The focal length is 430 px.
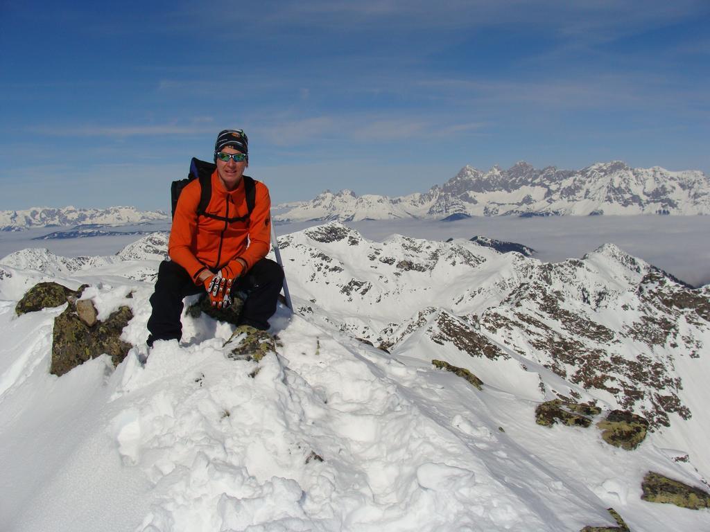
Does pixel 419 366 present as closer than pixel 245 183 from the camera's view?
No

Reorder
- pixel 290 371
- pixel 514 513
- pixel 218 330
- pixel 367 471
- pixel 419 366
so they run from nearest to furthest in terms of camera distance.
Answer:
1. pixel 514 513
2. pixel 367 471
3. pixel 290 371
4. pixel 218 330
5. pixel 419 366

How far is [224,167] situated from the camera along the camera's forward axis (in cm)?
801

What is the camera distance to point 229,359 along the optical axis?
7.54 metres

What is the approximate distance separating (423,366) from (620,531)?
8.03m

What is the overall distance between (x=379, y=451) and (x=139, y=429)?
3.64 m

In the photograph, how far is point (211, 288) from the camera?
785 centimetres

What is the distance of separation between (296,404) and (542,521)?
12.5 ft

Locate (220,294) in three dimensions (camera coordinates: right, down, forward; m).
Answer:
(-2.46, 0.52, 7.94)

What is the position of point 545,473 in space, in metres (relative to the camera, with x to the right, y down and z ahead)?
(3.04, 3.32, 6.91)

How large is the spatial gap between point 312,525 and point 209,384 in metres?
2.93

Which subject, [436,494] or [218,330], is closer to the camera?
[436,494]

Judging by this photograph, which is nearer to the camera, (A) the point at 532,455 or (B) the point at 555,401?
(A) the point at 532,455

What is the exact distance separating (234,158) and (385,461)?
577cm

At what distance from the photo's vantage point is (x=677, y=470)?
8727 millimetres

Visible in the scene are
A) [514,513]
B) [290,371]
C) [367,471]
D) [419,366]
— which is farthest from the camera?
[419,366]

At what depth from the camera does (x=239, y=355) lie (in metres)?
7.68

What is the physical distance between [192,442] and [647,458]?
8.94m

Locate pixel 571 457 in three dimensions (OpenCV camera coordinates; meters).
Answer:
(4.26, 3.77, 8.52)

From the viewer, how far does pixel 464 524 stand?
4.86m

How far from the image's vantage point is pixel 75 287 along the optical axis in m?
16.0

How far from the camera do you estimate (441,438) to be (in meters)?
6.38

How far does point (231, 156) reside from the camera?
26.1ft
